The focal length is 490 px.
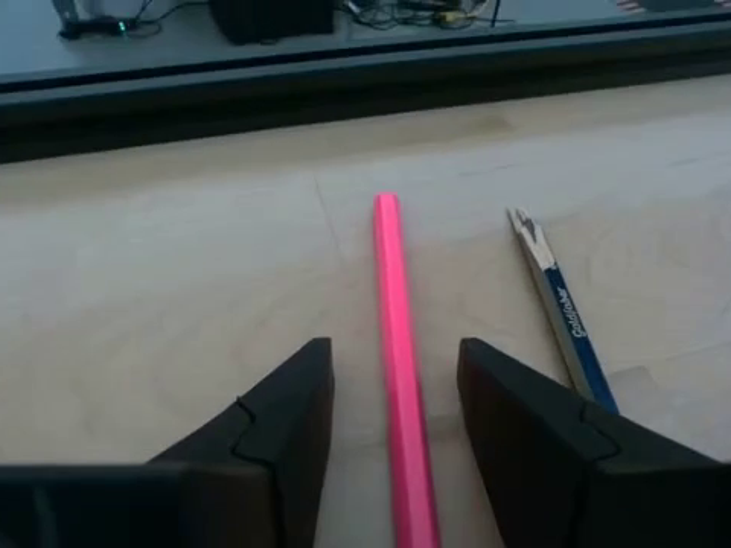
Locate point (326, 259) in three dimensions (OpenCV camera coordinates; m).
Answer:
(-0.011, -0.004, 0.137)

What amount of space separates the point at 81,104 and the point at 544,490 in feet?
0.547

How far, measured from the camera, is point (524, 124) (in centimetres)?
18.0

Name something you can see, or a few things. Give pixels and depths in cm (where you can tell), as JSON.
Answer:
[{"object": "pink stick", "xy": [390, 306]}, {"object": "blue pencil", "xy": [561, 311], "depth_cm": 12.3}]

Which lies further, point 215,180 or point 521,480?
point 215,180

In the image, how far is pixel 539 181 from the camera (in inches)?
6.29

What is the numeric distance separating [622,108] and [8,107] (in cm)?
21.2

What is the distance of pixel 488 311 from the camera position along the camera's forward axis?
0.128m

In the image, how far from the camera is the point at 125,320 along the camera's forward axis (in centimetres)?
12.2

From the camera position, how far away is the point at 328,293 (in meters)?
0.130

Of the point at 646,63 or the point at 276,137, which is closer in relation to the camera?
the point at 276,137

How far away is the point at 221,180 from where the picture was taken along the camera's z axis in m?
0.155

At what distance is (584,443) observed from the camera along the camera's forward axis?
2.47 inches

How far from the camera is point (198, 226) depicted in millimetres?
142

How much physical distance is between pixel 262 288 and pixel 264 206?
0.102ft

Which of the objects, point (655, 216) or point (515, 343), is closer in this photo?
point (515, 343)

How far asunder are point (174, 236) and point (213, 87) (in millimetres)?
56

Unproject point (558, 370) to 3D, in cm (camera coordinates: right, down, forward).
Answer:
(4.6, 2.3, 11.9)
